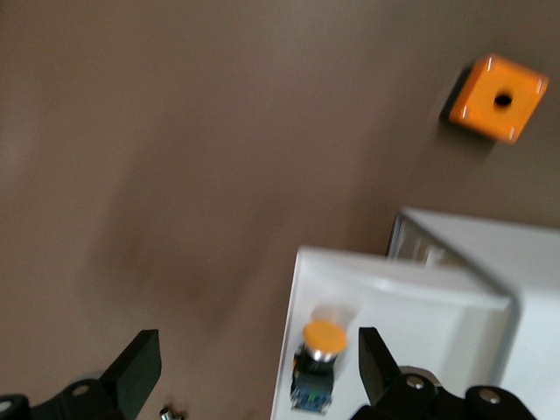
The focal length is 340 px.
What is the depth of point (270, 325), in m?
0.566
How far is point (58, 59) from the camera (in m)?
0.467
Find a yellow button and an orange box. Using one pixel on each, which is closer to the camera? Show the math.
Yellow button: pixel (324, 336), depth ~ 29.1 cm
Orange box: pixel (500, 94), depth ~ 40.6 cm
Comparison: 29.1 < 40.6
Closer to the camera: yellow button
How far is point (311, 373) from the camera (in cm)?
29.9
